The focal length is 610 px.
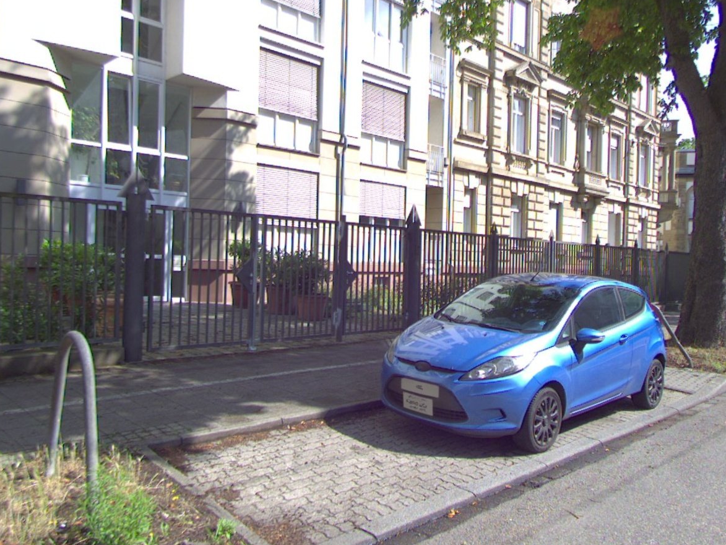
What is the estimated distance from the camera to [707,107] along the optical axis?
995cm

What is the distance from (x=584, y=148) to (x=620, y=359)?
24.1 meters

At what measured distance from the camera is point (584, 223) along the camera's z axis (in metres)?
29.8

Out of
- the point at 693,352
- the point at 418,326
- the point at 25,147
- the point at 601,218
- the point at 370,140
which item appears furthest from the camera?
the point at 601,218

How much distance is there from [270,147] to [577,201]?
17.2m

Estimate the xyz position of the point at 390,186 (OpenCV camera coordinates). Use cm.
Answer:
(90, -264, 1966)

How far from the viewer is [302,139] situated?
17.3 meters

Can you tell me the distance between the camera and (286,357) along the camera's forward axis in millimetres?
8447

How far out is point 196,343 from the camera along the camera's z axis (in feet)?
30.2

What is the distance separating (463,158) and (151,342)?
1624 centimetres

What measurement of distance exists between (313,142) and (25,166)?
773 centimetres

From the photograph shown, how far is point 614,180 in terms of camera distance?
30.8 metres

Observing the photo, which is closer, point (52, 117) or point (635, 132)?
point (52, 117)

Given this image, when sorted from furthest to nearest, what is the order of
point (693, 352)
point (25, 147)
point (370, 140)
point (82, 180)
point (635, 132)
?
1. point (635, 132)
2. point (370, 140)
3. point (82, 180)
4. point (25, 147)
5. point (693, 352)

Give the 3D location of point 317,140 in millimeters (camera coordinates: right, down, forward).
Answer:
(-1316, -3635, 17545)

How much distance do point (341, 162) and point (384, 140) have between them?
223 cm

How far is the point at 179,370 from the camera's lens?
288 inches

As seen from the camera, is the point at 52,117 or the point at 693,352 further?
the point at 52,117

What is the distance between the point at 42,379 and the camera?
6609 millimetres

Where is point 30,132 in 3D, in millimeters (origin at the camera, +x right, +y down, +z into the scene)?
(-6662, -2703, 12181)

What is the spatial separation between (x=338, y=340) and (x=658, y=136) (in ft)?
99.7

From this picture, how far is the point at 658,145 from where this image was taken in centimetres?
3426

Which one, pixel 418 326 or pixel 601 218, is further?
pixel 601 218
